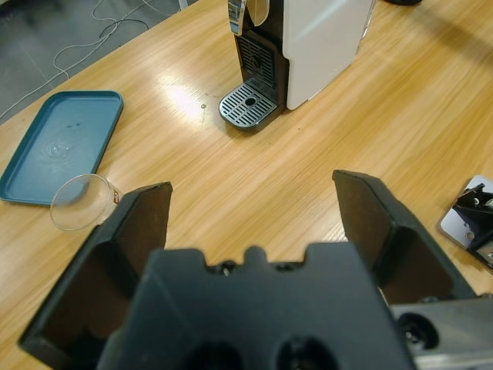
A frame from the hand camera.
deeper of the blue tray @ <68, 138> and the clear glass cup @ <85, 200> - the blue tray
